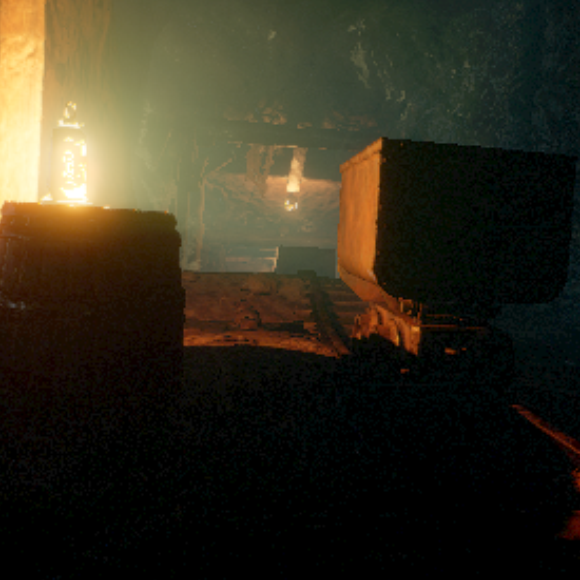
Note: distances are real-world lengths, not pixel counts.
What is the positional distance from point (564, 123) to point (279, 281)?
3.74 metres

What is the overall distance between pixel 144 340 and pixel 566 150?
626 centimetres

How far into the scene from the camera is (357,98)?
12.5 m

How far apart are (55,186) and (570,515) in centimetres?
257

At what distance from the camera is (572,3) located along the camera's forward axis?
6.89 meters

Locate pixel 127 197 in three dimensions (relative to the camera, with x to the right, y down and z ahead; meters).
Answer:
(-1.73, -1.03, 7.79)

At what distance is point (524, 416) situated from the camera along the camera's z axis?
3.35m

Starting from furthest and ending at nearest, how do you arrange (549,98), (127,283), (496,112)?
(496,112) > (549,98) > (127,283)

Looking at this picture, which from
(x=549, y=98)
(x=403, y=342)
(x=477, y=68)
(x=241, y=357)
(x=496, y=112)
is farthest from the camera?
(x=477, y=68)

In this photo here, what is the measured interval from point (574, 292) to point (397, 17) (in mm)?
5488

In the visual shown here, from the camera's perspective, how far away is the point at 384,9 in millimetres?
10025

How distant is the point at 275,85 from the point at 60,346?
10.6 metres

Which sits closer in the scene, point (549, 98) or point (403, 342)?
point (403, 342)

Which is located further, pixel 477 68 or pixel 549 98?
pixel 477 68

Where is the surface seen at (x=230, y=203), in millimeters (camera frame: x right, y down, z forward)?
(-1435, -2284, 18073)

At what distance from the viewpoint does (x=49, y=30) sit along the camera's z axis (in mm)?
5824

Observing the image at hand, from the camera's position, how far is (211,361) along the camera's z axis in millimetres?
4668

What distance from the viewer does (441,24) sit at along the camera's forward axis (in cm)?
1027

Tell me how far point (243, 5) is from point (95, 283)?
341 inches

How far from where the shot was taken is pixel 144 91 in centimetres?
1022

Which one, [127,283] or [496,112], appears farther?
[496,112]

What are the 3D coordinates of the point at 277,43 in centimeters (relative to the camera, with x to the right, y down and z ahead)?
(-15, -400, 1098)

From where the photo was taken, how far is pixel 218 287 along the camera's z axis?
7.36 metres
